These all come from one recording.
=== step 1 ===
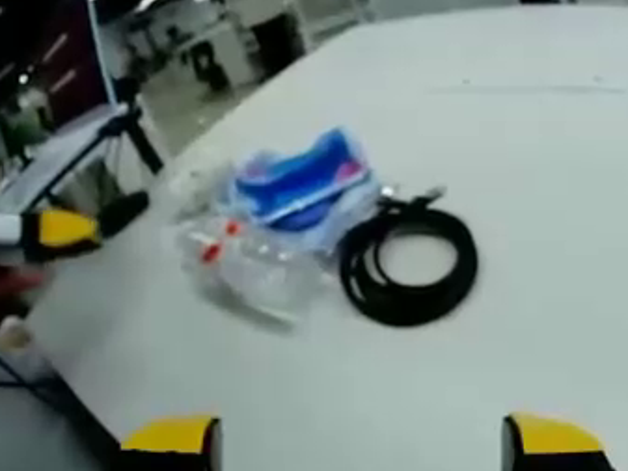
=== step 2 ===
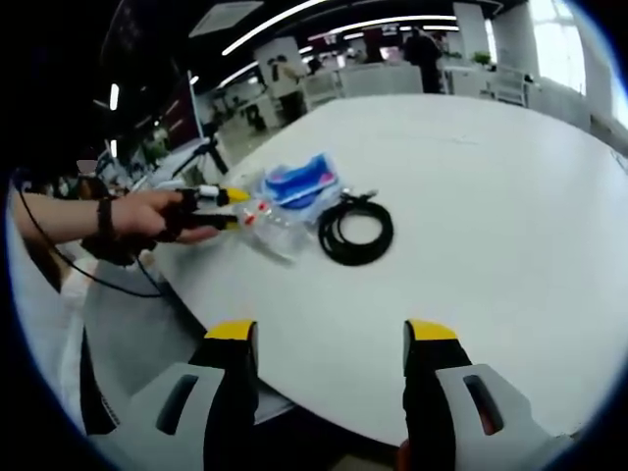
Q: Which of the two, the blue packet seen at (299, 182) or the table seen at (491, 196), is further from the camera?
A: The blue packet
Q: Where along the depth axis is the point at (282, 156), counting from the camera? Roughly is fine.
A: About 59 cm
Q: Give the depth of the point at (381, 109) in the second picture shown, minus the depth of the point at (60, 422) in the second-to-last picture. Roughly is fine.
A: 37 cm
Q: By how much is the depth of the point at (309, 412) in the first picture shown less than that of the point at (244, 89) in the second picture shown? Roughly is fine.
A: 341 cm
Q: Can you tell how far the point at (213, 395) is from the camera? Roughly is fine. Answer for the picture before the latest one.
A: About 27 cm
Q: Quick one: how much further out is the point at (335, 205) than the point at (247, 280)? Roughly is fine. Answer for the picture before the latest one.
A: About 7 cm
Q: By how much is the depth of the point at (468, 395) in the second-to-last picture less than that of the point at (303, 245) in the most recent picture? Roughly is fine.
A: 11 cm
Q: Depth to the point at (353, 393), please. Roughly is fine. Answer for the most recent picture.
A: About 15 cm
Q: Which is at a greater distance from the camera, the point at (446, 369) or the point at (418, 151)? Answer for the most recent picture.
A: The point at (418, 151)
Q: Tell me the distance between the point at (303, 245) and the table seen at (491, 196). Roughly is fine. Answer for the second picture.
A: About 32 cm
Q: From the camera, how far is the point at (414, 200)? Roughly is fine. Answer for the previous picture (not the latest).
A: About 32 cm
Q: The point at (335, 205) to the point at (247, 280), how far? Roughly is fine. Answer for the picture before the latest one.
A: About 12 cm
